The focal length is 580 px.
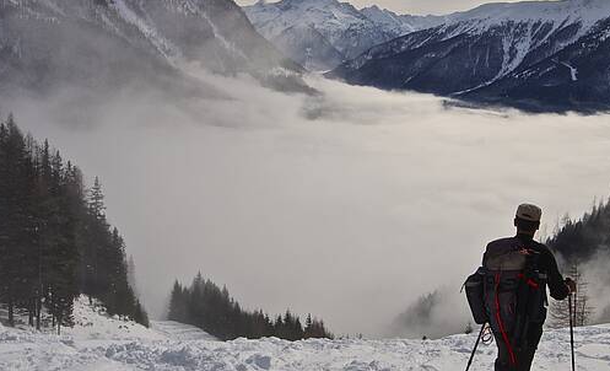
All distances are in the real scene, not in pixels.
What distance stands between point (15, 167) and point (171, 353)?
40439 mm

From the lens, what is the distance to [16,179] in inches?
1810

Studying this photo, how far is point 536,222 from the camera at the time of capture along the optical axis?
272 inches

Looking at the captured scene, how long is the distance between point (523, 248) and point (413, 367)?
524cm

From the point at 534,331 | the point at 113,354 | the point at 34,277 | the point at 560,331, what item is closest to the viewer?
the point at 534,331

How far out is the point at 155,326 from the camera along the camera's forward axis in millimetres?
76555

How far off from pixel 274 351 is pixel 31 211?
37696 millimetres

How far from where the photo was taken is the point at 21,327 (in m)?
43.6

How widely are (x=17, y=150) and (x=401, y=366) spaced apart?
4813cm

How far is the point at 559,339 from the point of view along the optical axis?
13693 mm

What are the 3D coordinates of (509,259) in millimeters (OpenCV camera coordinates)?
(2510, 908, 6925)

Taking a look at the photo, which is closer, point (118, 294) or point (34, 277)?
point (34, 277)

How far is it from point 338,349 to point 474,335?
4.09 m

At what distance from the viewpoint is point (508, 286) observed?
22.8 feet

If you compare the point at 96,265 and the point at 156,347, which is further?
the point at 96,265

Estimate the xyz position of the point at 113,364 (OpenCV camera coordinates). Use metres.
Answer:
(-3.57, 3.36, 11.38)

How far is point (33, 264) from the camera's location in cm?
4441

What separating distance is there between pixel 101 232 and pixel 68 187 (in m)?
6.86

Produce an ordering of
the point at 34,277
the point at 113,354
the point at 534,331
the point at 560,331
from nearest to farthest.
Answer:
the point at 534,331, the point at 113,354, the point at 560,331, the point at 34,277

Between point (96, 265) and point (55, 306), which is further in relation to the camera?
point (96, 265)

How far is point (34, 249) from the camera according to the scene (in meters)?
44.9

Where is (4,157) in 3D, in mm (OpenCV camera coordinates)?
(-23875, -2232, 48827)

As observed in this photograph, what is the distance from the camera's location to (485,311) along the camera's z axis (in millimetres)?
7177
